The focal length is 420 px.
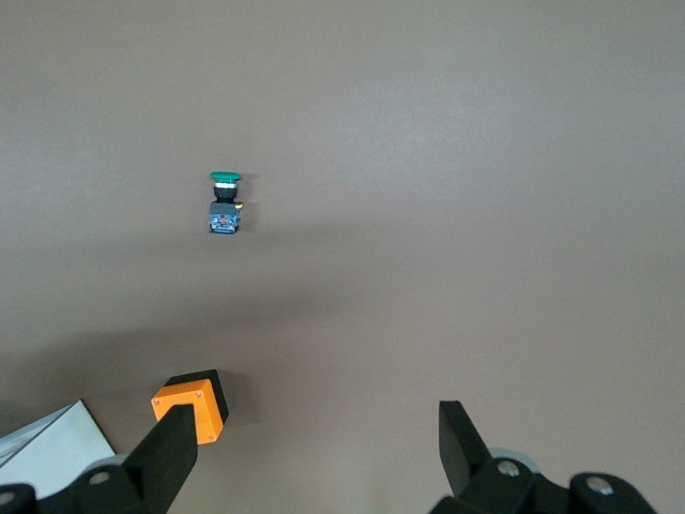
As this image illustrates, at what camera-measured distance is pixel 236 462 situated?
63.6 centimetres

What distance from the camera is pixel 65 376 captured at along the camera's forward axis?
1.994 feet

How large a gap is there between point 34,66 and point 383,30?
44.8cm

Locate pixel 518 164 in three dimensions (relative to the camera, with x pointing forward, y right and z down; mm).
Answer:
(549, 231, -126)

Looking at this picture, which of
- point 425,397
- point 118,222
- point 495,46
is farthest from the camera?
point 425,397

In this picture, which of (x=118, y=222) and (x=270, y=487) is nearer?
(x=118, y=222)

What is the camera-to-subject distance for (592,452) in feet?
2.08

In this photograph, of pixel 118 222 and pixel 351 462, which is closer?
pixel 118 222

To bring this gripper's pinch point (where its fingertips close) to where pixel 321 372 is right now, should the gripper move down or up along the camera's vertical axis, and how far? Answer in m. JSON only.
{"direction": "down", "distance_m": 0.106}

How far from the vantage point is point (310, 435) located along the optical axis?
0.63 m

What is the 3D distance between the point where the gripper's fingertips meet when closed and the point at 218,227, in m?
0.42

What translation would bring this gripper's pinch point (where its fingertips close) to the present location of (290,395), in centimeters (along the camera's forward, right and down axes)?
(45.1, -7.0, 14.4)

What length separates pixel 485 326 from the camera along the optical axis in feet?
1.95

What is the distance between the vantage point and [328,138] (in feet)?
1.78

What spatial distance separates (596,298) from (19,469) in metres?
0.77

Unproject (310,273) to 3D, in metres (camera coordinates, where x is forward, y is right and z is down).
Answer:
(0.578, -0.047, 0.021)

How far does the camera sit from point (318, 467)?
63.8 cm

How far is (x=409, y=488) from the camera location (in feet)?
2.12

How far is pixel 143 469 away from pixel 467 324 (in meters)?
0.53

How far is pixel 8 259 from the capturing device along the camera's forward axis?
574mm

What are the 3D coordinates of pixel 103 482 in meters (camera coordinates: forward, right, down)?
(0.102, -0.060, 0.055)

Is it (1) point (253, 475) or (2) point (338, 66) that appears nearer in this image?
(2) point (338, 66)

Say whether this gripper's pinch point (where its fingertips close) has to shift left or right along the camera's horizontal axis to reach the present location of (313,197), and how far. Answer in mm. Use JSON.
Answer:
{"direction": "left", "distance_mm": 32}

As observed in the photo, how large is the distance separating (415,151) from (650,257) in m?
0.36

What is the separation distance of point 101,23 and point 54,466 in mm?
564

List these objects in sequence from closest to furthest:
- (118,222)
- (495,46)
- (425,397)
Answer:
1. (495,46)
2. (118,222)
3. (425,397)

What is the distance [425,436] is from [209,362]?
0.34 metres
